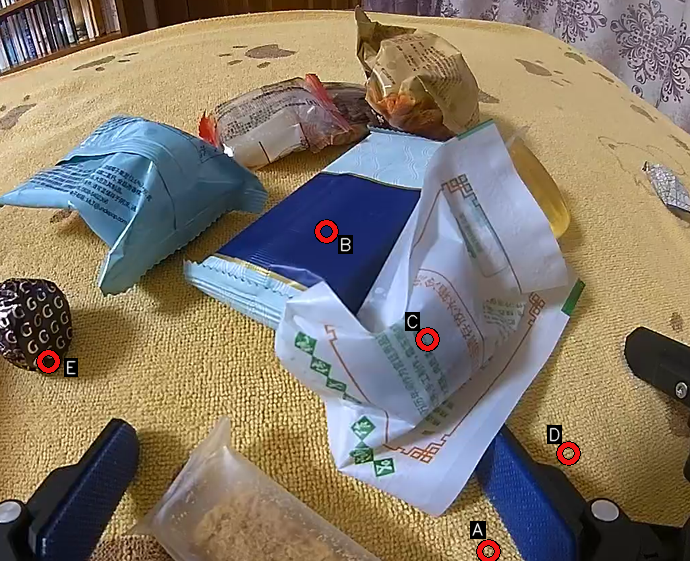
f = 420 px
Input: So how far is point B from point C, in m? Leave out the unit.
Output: 0.059
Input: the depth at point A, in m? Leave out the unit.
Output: 0.090
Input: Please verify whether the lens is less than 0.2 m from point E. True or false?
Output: true
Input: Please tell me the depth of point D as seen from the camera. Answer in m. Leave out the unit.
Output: 0.109
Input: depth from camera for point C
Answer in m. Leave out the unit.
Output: 0.094
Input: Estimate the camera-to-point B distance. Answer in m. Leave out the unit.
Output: 0.138
